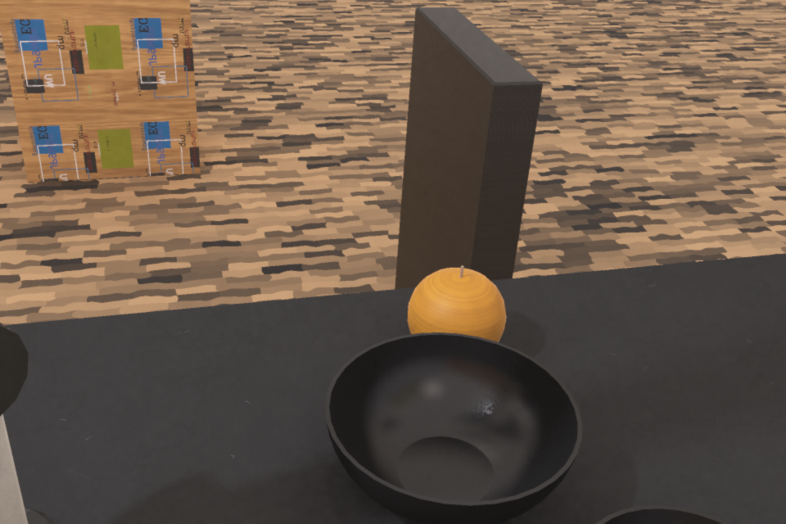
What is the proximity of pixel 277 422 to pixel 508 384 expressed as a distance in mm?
178

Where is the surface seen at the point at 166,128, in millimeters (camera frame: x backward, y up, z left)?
(-2533, 397, 672)

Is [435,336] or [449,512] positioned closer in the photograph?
[449,512]

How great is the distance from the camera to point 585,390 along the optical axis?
0.709 meters

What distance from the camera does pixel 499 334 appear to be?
705 mm

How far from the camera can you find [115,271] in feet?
7.012

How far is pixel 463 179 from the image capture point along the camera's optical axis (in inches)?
61.41

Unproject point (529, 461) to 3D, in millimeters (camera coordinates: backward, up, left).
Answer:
(-613, -143, -98)

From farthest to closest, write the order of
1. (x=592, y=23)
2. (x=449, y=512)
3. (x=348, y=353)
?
1. (x=592, y=23)
2. (x=348, y=353)
3. (x=449, y=512)

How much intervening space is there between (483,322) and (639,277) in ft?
0.845

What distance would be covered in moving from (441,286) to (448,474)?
15.7cm

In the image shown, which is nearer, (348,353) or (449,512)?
(449,512)

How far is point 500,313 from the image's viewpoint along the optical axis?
0.701m

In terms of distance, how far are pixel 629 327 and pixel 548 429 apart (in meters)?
0.215

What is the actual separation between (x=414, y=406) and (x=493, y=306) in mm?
106

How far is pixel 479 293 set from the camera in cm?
69.3

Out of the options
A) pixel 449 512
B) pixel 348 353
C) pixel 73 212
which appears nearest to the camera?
pixel 449 512

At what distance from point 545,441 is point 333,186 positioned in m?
2.062

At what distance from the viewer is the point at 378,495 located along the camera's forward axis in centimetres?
53.2

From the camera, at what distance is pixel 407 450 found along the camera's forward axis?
2.066ft

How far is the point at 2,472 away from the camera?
0.454 m

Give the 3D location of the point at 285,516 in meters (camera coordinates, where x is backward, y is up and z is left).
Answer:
(-0.575, -0.171, 0.073)

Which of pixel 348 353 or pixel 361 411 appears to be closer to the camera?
pixel 361 411
